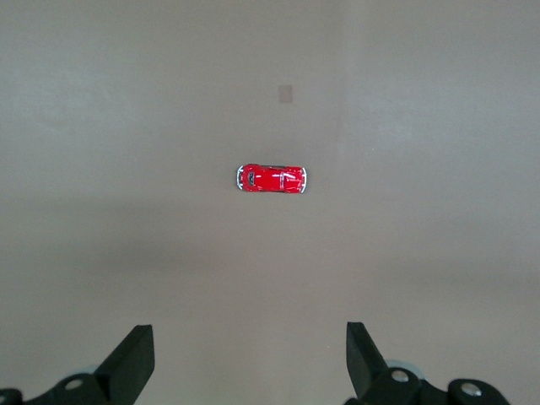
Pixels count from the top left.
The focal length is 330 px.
[request] Check the distance from my fingertips to the car. (Unit: millimetres) Leave out the unit.
[reply] 394
